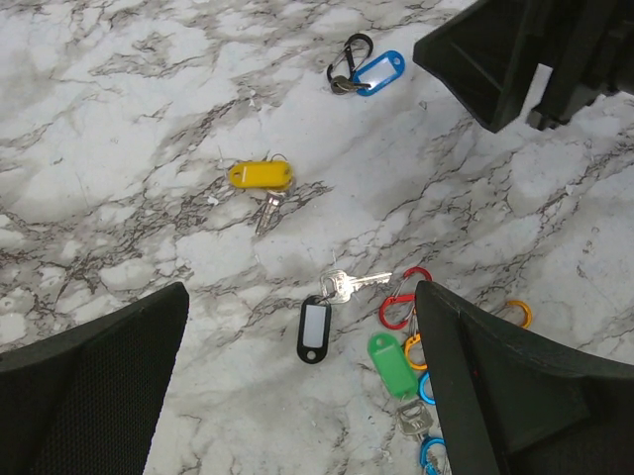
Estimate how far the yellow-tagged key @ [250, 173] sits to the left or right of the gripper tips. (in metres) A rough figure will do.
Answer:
Left: 0.05 metres
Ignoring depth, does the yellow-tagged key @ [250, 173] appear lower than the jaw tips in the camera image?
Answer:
No
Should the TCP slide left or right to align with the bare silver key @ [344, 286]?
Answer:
Right
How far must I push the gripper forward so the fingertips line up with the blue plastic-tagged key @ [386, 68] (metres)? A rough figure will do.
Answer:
Roughly 0.23 metres
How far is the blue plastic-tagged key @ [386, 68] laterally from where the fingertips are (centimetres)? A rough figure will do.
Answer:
Right: 6 centimetres
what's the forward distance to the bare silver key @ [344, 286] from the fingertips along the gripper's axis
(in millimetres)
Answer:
Roughly 78 millimetres
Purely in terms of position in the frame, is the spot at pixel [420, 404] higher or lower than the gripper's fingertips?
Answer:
Lower
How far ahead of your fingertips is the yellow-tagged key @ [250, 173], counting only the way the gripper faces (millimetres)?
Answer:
Roughly 149 millimetres
